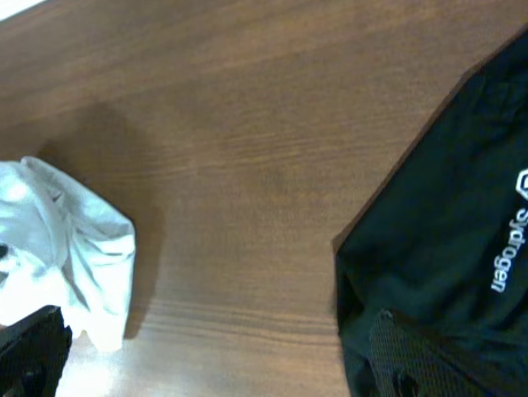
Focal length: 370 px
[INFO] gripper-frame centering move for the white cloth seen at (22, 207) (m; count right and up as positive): -0.207, -0.106
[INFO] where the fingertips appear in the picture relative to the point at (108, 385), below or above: above
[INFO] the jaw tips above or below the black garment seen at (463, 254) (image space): below
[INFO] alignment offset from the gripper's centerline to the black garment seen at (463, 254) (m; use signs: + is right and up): 0.188, -0.093
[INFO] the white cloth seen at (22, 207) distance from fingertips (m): 0.356
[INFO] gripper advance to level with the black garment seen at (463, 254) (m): 0.169
